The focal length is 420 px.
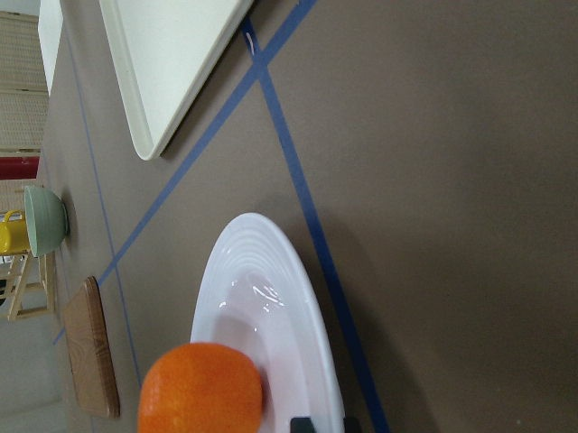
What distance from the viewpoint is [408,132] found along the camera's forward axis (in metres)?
0.168

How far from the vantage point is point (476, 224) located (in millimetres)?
150

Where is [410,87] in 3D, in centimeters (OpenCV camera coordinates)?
(4.8, -5.1, 16.5)

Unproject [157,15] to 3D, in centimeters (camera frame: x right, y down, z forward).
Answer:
(-11.1, -16.7, 34.9)

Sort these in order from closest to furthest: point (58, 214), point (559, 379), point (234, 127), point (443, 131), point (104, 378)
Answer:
point (559, 379), point (443, 131), point (234, 127), point (104, 378), point (58, 214)

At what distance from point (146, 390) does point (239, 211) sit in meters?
0.121

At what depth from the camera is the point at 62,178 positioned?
0.792 metres

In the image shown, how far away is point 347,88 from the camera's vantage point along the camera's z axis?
19.2cm

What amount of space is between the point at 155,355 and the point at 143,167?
0.206m

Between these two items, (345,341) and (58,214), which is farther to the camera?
(58,214)

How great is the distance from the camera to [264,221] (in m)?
0.212

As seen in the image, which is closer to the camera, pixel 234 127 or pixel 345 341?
pixel 345 341

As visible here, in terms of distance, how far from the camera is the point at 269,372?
0.229 m

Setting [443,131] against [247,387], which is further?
[247,387]

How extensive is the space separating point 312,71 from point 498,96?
0.097 metres

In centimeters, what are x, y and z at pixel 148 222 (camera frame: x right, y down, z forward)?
(-14.6, 0.7, 43.0)

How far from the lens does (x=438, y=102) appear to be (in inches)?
6.16

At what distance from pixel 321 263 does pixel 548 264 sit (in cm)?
11.1

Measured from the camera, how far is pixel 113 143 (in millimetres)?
501

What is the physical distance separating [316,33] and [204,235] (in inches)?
7.15

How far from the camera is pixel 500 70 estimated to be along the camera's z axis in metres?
0.137

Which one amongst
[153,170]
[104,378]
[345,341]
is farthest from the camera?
[104,378]

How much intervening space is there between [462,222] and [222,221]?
18.7 cm
